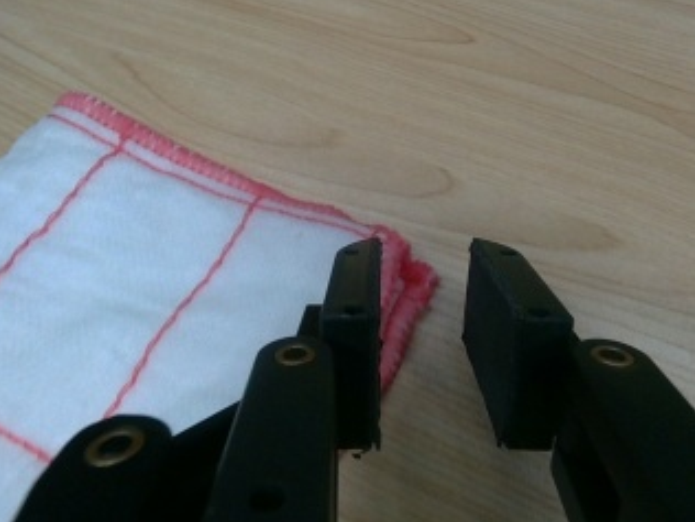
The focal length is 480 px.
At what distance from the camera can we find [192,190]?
156mm

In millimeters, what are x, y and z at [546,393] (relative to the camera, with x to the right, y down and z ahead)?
(33, 22, 76)

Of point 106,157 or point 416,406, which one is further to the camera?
point 106,157

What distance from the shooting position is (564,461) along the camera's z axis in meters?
0.072

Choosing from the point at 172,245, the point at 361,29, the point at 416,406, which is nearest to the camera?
the point at 416,406

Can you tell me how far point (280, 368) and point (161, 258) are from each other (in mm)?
91

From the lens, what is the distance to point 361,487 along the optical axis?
11.4 cm

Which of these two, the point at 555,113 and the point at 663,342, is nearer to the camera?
the point at 663,342

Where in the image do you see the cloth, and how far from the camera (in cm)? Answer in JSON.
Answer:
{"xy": [78, 261], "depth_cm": 14.9}

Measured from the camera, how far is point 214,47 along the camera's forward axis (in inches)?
7.25

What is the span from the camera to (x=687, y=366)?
0.117 m

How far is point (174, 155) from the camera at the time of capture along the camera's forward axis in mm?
160

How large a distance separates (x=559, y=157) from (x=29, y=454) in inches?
6.74

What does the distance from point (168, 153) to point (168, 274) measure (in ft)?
0.142

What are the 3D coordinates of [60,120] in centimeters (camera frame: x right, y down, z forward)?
(-9.7, -4.8, 16.7)

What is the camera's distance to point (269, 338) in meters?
0.132

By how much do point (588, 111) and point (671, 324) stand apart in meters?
0.075

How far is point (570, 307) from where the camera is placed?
5.01 inches
